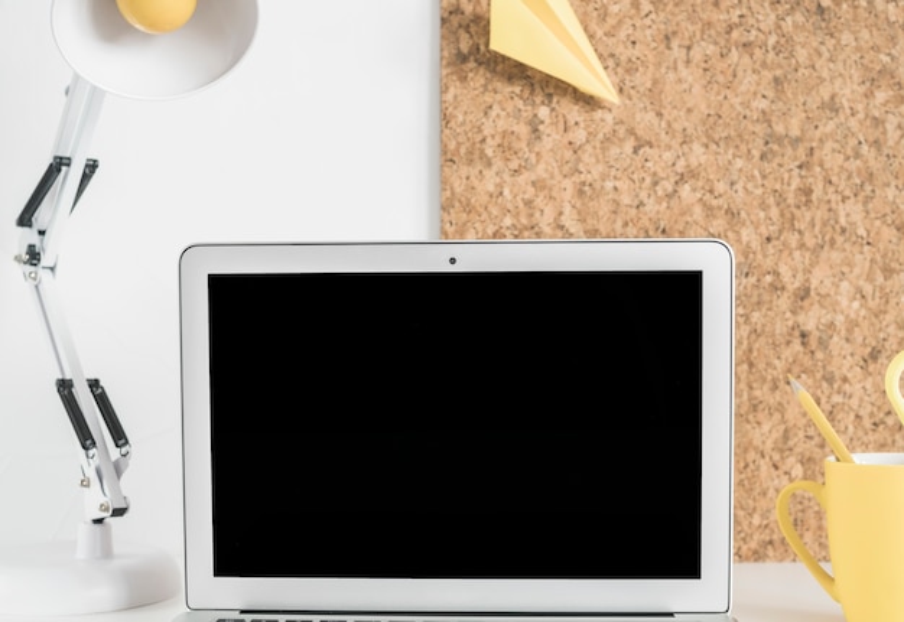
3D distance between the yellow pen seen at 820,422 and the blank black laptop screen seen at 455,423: 22 cm
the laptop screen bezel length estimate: 32 cm
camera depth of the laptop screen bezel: 91 cm
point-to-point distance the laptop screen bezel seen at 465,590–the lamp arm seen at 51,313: 31 cm
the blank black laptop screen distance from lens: 92 cm
